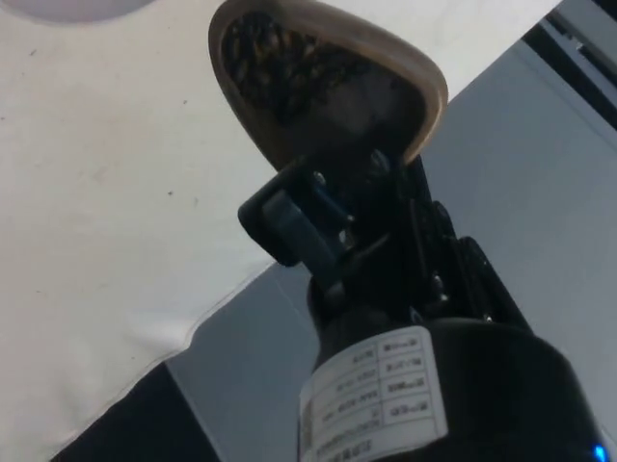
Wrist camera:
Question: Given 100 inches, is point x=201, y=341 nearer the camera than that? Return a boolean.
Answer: true

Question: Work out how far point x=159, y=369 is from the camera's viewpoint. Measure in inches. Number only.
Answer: 64.6

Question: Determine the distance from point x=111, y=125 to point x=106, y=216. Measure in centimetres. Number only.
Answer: 11.3

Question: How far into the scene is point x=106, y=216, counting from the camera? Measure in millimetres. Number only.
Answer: 512

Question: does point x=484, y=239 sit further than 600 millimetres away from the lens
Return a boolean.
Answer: true

